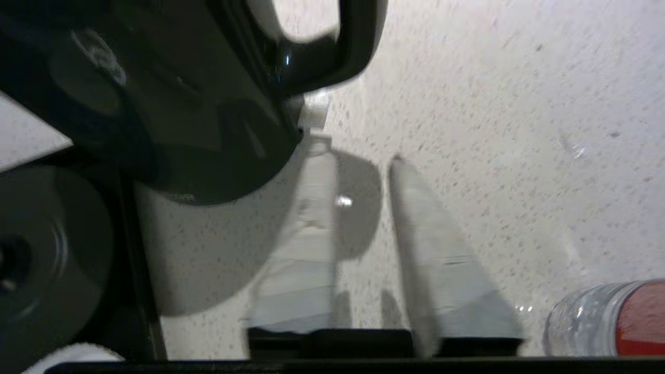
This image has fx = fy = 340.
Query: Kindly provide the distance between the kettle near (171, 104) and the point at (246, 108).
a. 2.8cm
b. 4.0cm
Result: a. 2.8cm
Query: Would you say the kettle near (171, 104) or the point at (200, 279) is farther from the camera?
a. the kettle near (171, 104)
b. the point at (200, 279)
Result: b. the point at (200, 279)
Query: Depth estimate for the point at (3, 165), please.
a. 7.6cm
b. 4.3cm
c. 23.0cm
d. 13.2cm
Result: c. 23.0cm
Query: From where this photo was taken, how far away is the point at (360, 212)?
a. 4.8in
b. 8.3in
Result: b. 8.3in
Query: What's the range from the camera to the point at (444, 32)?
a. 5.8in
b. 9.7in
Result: b. 9.7in
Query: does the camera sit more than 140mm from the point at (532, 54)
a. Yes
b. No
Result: a. Yes
